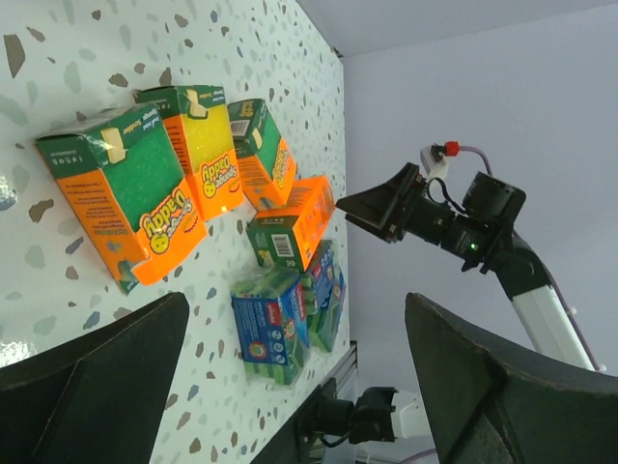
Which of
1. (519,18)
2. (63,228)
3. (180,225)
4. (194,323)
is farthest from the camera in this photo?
(519,18)

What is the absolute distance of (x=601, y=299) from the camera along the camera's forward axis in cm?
78.1

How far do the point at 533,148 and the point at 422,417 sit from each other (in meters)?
0.61

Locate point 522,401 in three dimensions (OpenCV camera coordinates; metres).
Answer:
(0.037, 0.029, 0.066)

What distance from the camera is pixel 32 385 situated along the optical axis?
65 mm

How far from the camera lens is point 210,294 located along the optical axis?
41.6 cm

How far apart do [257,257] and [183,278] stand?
5.63 inches

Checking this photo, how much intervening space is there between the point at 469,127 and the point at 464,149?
2.54 inches

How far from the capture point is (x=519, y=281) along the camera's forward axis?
0.49 meters

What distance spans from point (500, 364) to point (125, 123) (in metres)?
0.26

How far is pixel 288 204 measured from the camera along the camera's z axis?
1.666ft

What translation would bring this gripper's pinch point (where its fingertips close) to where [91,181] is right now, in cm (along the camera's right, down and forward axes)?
(-13.6, -5.9, 9.2)

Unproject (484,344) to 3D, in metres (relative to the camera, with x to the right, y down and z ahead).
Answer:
(0.040, 0.026, 0.089)

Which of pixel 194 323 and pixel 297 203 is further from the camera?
pixel 297 203

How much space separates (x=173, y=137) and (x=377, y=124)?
27.79 inches

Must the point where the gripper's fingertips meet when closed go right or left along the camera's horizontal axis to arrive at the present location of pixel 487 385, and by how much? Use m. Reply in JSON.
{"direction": "right", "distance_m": 0.045}

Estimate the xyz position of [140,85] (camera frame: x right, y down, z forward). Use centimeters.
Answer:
(-15.3, -13.0, 32.6)

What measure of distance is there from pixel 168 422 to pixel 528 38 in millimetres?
976

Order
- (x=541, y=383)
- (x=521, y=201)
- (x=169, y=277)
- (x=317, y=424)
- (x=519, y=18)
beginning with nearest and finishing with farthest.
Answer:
1. (x=541, y=383)
2. (x=169, y=277)
3. (x=521, y=201)
4. (x=317, y=424)
5. (x=519, y=18)

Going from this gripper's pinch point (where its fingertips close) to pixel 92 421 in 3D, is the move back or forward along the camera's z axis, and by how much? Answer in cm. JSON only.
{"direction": "back", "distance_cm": 6.5}

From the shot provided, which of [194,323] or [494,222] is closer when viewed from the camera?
[194,323]

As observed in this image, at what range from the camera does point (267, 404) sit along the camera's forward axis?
53.4 centimetres

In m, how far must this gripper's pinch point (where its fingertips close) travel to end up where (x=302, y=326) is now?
0.35

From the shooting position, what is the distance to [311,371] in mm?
692

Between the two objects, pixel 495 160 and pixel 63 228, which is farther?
pixel 495 160

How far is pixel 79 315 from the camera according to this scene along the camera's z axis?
0.27 meters

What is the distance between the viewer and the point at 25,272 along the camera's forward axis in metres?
0.24
